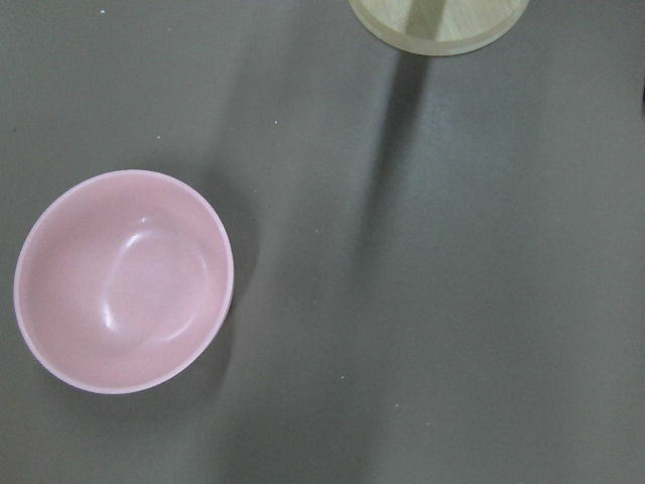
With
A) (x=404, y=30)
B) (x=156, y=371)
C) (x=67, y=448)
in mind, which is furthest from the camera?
(x=404, y=30)

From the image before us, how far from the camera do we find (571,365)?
30.6 cm

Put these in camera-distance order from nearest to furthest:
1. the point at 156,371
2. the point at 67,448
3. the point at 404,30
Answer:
the point at 156,371 → the point at 67,448 → the point at 404,30

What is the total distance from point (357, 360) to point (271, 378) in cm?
5.9

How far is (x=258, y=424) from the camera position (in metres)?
0.309

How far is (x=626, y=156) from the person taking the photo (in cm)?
33.5

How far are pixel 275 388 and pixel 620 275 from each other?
0.808 feet

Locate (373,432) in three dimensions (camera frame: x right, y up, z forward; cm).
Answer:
(3.2, -12.5, 30.4)

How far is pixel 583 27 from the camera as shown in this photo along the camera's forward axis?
36.0 centimetres

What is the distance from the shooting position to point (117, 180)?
0.986 feet

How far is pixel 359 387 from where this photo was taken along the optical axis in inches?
12.22

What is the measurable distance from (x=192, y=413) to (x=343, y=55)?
286 millimetres

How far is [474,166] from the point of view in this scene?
0.340 metres

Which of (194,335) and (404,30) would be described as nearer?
(194,335)

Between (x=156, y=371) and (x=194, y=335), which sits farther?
(x=194, y=335)

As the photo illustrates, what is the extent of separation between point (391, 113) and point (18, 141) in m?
0.292

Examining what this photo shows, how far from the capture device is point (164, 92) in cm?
36.8

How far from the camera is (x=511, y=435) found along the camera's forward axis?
0.299 m

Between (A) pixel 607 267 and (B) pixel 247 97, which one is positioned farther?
(B) pixel 247 97

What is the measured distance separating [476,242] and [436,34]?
16.3 cm

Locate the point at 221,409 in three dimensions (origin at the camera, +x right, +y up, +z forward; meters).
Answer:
(-0.069, -0.114, 0.313)

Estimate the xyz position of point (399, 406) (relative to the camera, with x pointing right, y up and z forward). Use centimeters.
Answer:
(5.0, -10.9, 30.6)

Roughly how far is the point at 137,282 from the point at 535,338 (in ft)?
0.910
